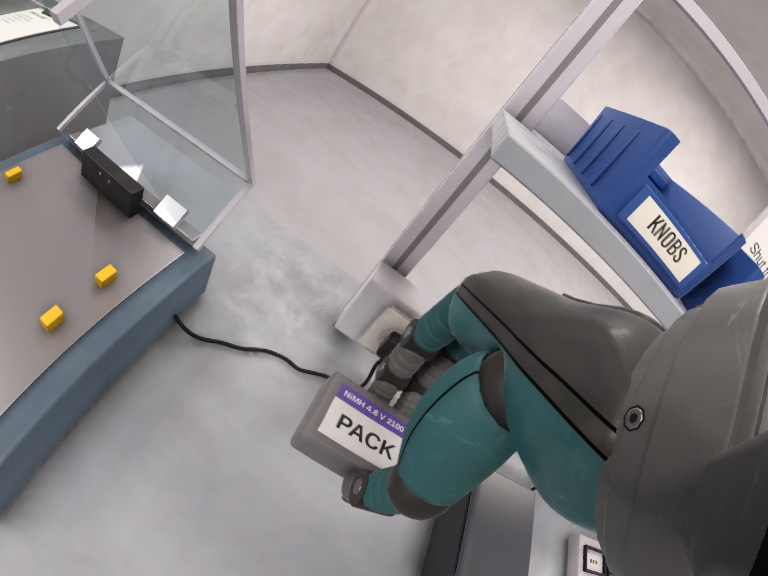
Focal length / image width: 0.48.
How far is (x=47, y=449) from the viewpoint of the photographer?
235 millimetres

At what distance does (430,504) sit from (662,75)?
5.45 m

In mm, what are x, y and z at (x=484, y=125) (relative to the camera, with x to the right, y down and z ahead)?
(1303, -2106, 4383)

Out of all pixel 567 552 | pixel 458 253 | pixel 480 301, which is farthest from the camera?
pixel 458 253

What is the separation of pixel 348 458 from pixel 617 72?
204.68 inches

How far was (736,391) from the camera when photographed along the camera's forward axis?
0.091 feet

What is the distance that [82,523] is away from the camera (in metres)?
0.23

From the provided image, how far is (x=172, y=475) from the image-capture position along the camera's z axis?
1.050 ft

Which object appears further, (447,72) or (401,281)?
(447,72)

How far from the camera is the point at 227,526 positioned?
317 millimetres

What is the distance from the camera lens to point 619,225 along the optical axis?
0.735ft

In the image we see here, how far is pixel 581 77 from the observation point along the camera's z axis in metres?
3.65

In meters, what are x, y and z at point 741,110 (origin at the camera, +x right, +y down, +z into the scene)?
(4.294, -2.132, 2.597)

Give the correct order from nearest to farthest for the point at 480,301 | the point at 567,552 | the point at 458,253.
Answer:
1. the point at 480,301
2. the point at 567,552
3. the point at 458,253

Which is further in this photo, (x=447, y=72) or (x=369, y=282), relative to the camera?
(x=447, y=72)

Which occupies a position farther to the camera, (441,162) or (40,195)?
(441,162)

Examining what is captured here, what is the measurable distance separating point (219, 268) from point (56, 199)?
0.27 m

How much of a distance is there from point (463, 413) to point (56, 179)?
560 mm

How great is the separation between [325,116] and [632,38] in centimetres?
390.9

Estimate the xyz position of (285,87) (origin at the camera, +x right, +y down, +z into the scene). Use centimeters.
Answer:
(-97.4, -198.2, 321.9)

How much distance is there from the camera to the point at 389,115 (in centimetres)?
434.8

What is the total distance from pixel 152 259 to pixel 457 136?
4.79 metres

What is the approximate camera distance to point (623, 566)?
3.7cm
